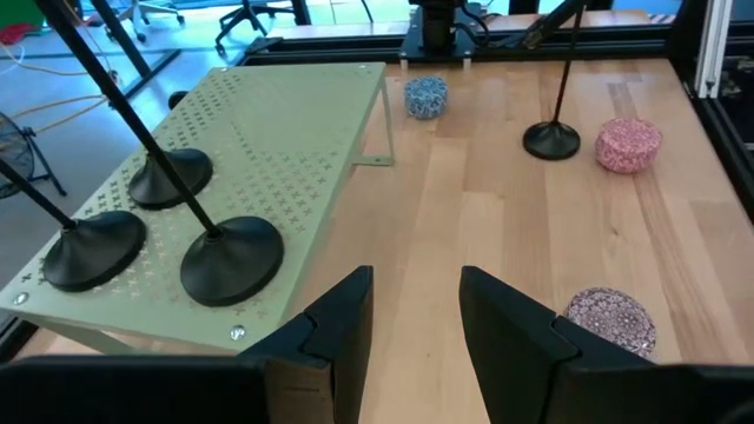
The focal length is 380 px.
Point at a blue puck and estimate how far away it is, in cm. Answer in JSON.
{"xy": [425, 90], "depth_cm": 54.6}
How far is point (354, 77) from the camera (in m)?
0.40
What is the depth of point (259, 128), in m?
0.36
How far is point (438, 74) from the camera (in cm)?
64.5
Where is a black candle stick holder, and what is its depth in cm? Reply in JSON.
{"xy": [231, 263], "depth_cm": 23.7}
